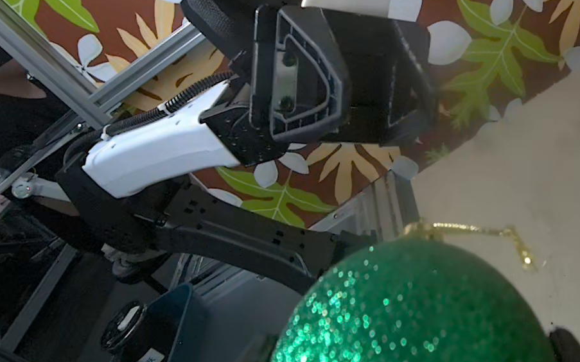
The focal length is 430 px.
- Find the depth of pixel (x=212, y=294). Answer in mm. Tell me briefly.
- Pixel (x=212, y=294) lies at roughly 980 mm from the camera.
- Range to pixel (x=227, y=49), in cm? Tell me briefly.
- Pixel (x=227, y=49) has a depth from the camera of 33.2 cm.
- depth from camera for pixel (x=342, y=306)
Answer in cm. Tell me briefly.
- The distance between the lens and pixel (x=342, y=306) is 7.9 cm.
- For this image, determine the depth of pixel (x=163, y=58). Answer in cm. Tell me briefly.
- The camera sees pixel (x=163, y=58) at a depth of 70.0 cm.
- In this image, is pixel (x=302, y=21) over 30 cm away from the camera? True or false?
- False.
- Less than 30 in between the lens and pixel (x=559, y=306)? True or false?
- True.
